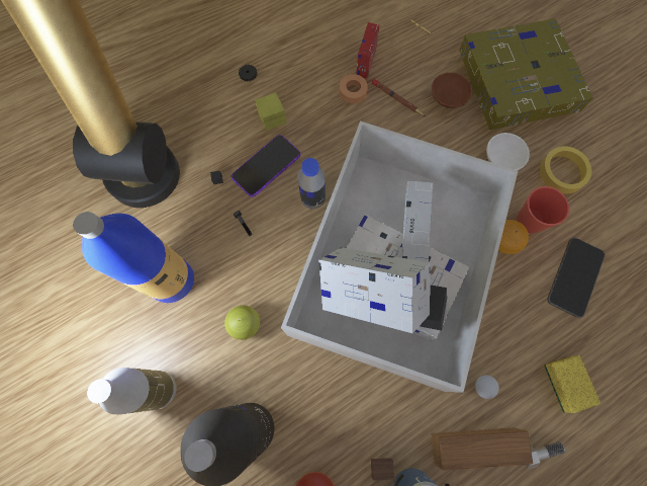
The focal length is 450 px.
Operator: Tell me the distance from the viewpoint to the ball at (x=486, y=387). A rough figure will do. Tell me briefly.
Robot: About 30 inches.
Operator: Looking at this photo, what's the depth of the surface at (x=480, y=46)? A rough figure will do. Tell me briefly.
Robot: Roughly 38 inches.
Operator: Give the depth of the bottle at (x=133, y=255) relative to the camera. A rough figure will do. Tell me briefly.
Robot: 25 inches.
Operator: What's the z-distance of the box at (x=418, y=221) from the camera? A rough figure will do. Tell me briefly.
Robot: Roughly 31 inches from the viewpoint.
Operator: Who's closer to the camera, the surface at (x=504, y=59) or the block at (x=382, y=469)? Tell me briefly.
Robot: The block at (x=382, y=469) is closer.
